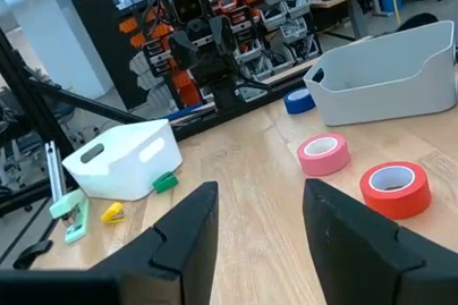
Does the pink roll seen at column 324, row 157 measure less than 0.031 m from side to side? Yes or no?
no

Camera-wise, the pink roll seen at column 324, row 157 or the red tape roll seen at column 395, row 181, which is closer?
red tape roll

